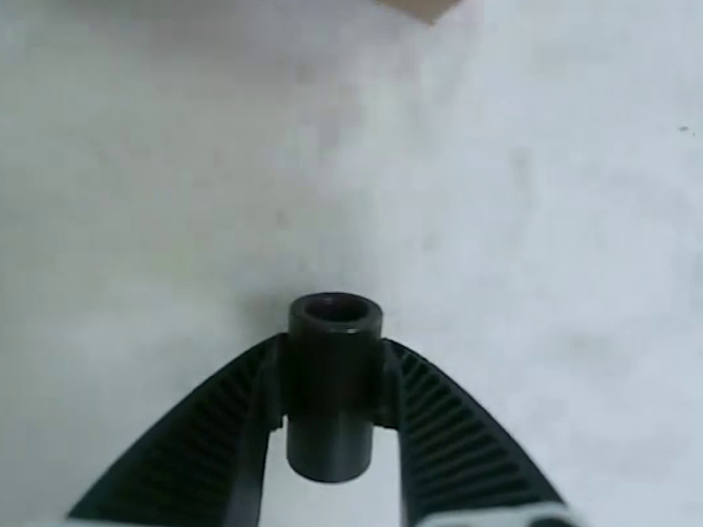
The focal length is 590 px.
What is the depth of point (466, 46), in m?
0.117
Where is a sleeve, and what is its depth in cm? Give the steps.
Pixel: (332, 391)
Edge pixels: (325, 481), (339, 293)
Apparent size = sqrt((339 - 325)**2 + (481 - 293)**2) = 189 px
Real size ~ 4.0 cm
Distance = focal length * real size / apparent size = 590 * 4.0 / 189 = 12.5 cm
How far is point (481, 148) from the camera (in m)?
0.123
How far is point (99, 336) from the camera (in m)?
0.138
